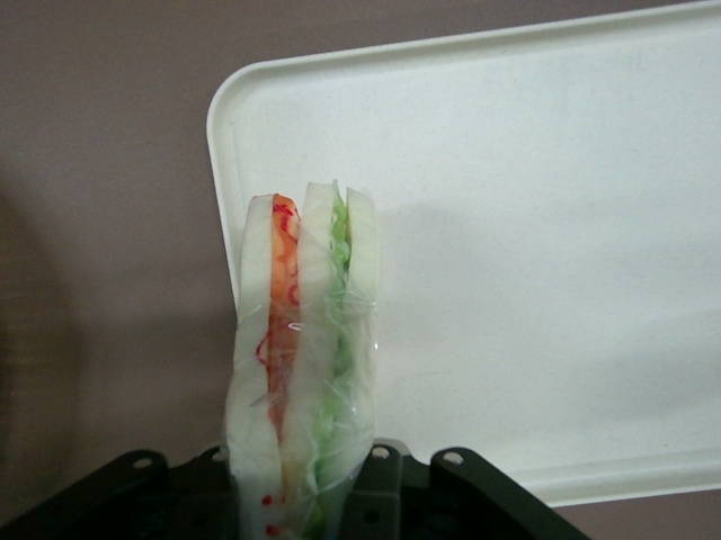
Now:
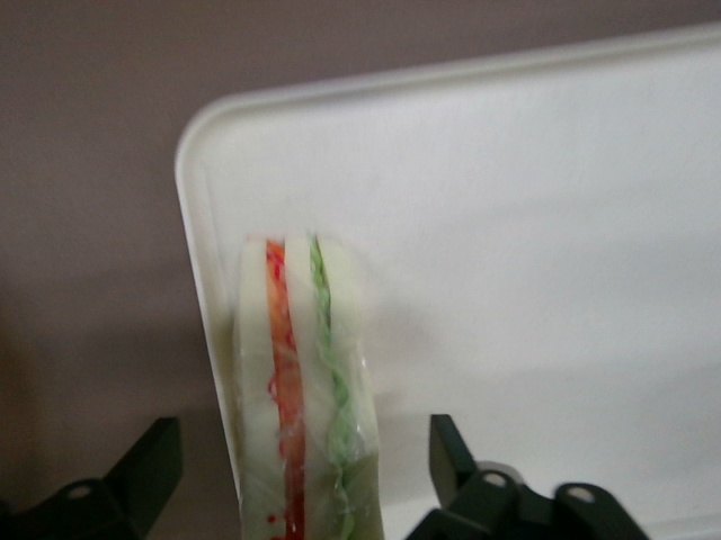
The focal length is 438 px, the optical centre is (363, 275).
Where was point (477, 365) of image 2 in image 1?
[471, 310]
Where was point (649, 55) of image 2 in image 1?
[638, 29]
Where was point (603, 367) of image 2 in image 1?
[586, 316]
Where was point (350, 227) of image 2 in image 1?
[361, 183]
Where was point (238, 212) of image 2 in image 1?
[261, 166]
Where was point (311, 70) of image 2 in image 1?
[329, 39]
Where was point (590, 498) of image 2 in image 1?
on the gripper
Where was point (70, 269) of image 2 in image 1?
[113, 215]
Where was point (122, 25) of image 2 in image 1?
out of view
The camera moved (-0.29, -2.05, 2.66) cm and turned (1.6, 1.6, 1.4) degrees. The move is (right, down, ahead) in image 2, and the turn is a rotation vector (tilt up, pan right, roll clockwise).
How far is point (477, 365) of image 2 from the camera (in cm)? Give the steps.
In image 1: (471, 310)
Lens distortion: small
Without the rotation = (471, 310) rotated by (-1.6, -1.6, -1.4) degrees = (459, 320)
Shift in y = 320 - 365 = -45 px
Pixels from centre = 320 - 275 = 45 px
Depth = (focal length · move down - pixels from centre · move ahead) / shift = (438 · (-2.05) - 45 · 2.66) / (-45) = (-897.9 - 119.7) / (-45) = -1017.6 / (-45) = 22.6 cm
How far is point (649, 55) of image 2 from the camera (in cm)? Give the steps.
In image 1: (638, 29)
Lens distortion: small
Without the rotation = (638, 29) rotated by (-1.6, -1.6, -1.4) degrees = (612, 42)
Shift in x = 612 - 649 = -37 px
Pixels from centre = 612 - 363 = 249 px
Depth = (focal length · move right - pixels from centre · move ahead) / shift = (438 · (-0.29) - 249 · 2.66) / (-37) = (-127.02 - 662.34) / (-37) = -789.36 / (-37) = 21.3 cm
